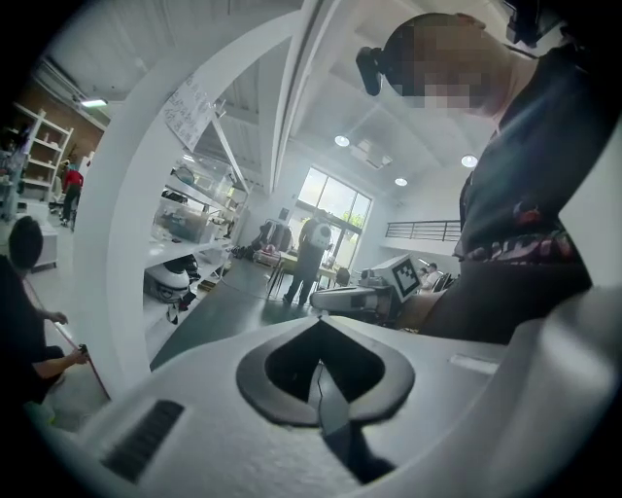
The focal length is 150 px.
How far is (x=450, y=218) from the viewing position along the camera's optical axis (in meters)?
4.028

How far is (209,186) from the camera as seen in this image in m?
1.020

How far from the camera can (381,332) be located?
0.257 feet

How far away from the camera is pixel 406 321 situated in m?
0.251

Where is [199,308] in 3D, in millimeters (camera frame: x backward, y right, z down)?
(-1289, -1248, 667)

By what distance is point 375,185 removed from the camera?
611.9cm

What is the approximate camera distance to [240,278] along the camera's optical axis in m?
2.720

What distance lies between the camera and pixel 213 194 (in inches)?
40.33

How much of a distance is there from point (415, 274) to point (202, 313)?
1.815 m

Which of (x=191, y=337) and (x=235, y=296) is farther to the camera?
(x=235, y=296)

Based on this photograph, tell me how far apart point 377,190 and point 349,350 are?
7187mm

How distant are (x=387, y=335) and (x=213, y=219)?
1579mm

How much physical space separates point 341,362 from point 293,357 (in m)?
0.031

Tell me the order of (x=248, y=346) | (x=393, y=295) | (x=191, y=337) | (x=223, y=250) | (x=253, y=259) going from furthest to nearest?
(x=253, y=259) > (x=223, y=250) > (x=191, y=337) > (x=393, y=295) > (x=248, y=346)

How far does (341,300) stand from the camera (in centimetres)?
21.8

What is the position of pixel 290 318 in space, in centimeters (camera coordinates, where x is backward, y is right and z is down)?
(-205.1, -36.5, 106.2)

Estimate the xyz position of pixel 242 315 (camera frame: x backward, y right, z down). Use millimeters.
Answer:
(-1614, -891, 843)

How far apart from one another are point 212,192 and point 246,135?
2524 millimetres

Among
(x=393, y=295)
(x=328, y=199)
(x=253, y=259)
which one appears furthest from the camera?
(x=328, y=199)

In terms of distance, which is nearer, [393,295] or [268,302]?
[393,295]

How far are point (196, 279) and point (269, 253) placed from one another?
3.299 meters

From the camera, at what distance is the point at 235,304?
1.768 meters

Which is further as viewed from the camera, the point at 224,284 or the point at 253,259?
the point at 253,259
